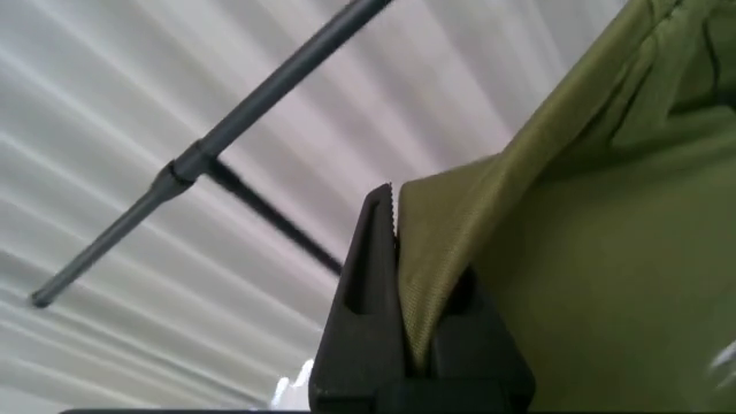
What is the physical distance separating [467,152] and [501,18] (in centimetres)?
37.6

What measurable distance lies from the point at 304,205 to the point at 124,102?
1.769 feet

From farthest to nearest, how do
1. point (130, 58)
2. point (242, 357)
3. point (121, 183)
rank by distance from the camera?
point (242, 357)
point (121, 183)
point (130, 58)

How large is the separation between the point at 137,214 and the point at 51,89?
0.689 meters

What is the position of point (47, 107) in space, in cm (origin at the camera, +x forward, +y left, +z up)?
(88.3, 76.1, 23.7)

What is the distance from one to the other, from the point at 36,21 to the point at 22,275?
780 mm

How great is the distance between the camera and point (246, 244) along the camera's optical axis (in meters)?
1.228

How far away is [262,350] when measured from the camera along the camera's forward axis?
1.521 metres

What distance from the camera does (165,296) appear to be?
1270mm

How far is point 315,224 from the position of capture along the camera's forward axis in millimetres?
1213

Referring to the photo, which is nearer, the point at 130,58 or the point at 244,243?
the point at 130,58

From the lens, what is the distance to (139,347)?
4.522ft

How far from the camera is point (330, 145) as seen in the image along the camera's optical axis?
108.4cm

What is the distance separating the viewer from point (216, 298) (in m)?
1.322

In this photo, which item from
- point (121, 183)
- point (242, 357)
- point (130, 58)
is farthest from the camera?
point (242, 357)

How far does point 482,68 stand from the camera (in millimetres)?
1012

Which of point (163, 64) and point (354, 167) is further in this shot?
point (354, 167)

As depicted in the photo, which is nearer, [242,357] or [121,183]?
[121,183]

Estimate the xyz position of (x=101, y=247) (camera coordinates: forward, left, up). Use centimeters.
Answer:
(46.5, 33.2, -5.2)

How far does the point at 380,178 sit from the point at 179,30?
2.124ft

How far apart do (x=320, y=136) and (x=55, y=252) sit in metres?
0.872

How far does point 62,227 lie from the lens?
1.071m

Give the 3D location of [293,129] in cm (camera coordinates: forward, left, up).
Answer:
(103.9, 20.1, 21.5)
